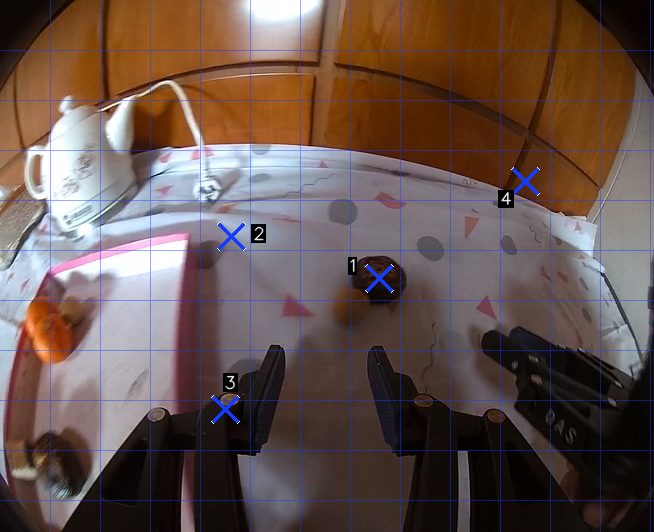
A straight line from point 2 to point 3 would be 17.0 cm long.
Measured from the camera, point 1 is 18.5 cm away.
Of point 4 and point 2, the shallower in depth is point 2.
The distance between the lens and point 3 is 7.0 cm.
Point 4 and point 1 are 45.3 cm apart.
